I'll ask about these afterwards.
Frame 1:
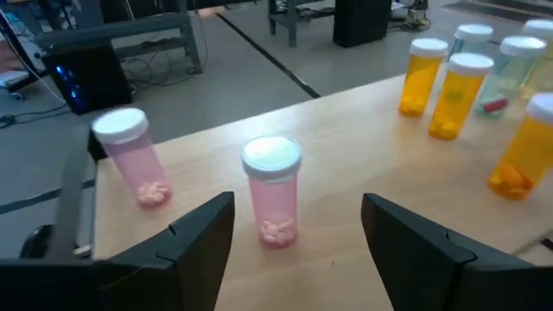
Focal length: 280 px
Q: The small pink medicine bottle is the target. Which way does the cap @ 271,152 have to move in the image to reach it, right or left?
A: left
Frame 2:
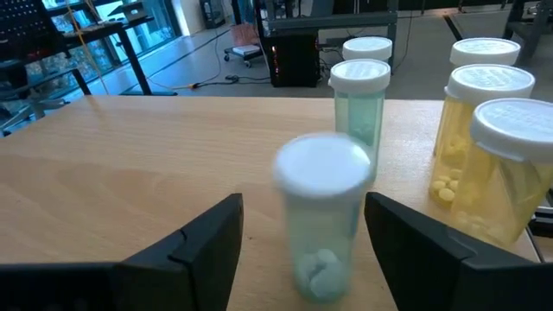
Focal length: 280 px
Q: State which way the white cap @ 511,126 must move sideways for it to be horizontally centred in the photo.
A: left
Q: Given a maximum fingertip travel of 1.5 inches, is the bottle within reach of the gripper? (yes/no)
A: no
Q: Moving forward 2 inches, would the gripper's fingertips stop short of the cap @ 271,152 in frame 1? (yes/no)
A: no
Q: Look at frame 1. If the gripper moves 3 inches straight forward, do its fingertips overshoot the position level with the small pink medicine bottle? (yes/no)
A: yes
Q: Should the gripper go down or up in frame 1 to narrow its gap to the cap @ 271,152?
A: up
